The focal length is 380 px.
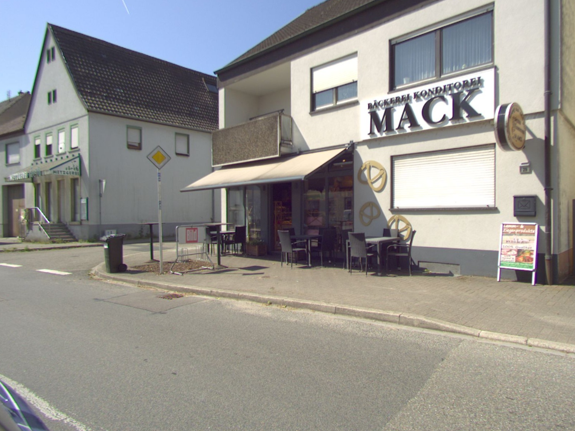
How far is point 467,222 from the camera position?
7718mm

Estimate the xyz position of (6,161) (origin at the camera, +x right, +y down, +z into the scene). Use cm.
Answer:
(-1972, -371, 2779)

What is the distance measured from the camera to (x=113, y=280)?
9006 mm

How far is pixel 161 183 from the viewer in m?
23.5

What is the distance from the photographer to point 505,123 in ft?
23.5

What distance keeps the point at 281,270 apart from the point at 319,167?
105 inches

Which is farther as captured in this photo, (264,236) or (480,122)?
(264,236)

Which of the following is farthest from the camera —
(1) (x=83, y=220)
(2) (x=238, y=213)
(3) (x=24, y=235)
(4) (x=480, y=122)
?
(3) (x=24, y=235)

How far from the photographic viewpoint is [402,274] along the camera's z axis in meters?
8.34

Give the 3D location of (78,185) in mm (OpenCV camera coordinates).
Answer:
(-11755, -1663, 21996)

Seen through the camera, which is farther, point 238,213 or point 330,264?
point 238,213

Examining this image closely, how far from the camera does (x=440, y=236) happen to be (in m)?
8.16

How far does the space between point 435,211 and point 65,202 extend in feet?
70.7

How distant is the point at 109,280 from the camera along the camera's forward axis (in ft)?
30.4

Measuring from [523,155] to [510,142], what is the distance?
3.56 ft

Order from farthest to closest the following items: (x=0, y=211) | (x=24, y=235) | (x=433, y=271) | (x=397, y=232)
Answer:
(x=0, y=211), (x=24, y=235), (x=397, y=232), (x=433, y=271)

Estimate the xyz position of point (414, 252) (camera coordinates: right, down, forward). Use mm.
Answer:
(2959, 828, 8591)

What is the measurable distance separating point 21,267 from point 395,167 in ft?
38.7

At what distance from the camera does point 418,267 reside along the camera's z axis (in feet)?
28.0

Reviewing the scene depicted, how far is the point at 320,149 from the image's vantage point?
10.7m

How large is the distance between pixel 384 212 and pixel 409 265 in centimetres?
141

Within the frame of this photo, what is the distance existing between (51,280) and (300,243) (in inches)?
244

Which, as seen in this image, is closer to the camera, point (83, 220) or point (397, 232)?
point (397, 232)
